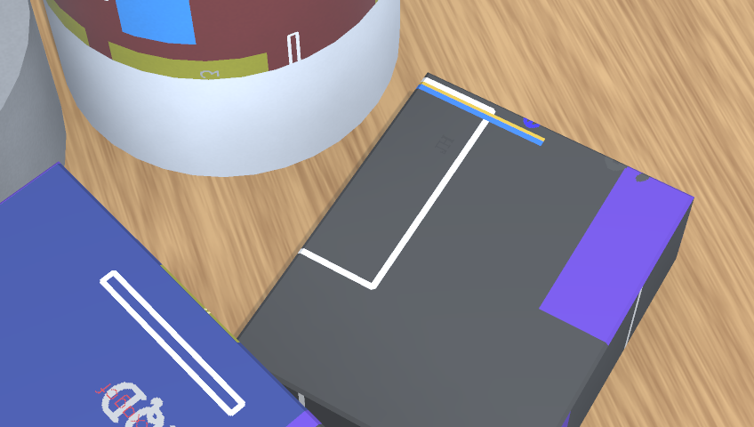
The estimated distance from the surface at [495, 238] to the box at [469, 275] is 1.1 cm.
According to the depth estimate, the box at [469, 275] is 34.7 cm from the camera.
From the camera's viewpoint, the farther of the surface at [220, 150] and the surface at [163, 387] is the surface at [220, 150].
